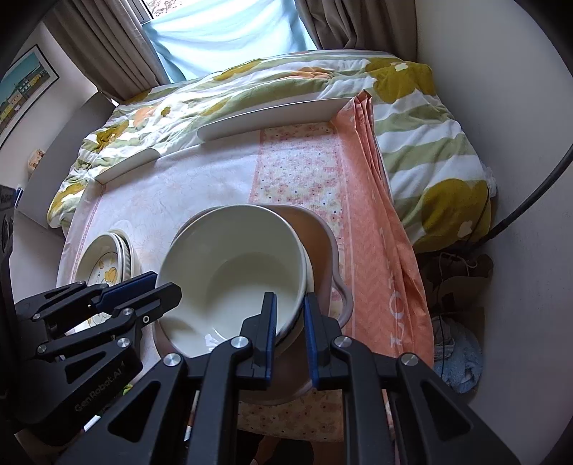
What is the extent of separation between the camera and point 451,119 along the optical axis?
0.410 meters

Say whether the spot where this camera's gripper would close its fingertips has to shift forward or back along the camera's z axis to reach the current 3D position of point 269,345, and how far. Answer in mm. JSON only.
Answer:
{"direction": "back", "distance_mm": 51}

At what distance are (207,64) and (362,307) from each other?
1.630 metres

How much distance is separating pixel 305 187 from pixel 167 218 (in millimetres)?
200

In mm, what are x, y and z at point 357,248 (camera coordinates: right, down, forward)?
(67, 4, 203)

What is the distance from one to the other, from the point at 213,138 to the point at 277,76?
0.643 meters

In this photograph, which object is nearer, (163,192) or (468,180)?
(163,192)

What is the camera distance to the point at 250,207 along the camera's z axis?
0.148 m

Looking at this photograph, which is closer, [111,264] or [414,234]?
[111,264]

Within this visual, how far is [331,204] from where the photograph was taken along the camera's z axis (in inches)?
9.01

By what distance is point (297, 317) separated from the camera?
10.9cm

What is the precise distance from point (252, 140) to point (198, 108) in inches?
28.36

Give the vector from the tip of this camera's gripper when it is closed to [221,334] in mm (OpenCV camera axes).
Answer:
(-51, 33, 24)

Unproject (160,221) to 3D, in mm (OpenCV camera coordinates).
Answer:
(-186, -33, 286)

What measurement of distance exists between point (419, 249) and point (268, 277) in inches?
16.21

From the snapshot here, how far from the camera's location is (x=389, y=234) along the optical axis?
0.165 metres

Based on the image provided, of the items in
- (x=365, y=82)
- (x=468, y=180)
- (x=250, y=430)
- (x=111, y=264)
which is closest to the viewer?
(x=250, y=430)

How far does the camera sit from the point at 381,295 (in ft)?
0.584

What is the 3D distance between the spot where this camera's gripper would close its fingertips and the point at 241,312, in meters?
0.046

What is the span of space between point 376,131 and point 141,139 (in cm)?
104.5

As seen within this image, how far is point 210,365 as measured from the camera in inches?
2.50

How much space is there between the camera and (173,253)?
0.152 m

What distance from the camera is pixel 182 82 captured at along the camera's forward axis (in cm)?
106.2

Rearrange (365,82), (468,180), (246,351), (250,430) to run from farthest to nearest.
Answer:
(365,82) → (468,180) → (250,430) → (246,351)

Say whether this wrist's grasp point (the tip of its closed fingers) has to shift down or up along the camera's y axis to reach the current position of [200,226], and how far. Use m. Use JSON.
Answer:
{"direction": "up", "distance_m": 0.050}

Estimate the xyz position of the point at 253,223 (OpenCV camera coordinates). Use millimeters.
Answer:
(-24, -14, 153)

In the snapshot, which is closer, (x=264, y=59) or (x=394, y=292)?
(x=394, y=292)
